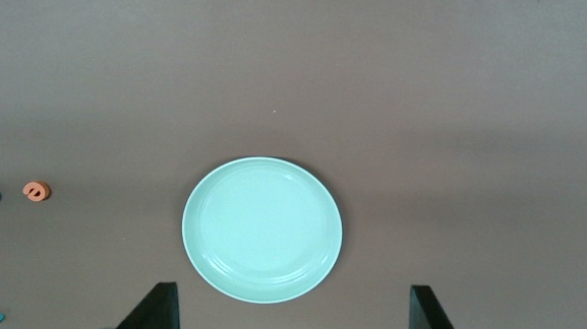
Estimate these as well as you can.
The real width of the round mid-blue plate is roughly 19.7 centimetres.
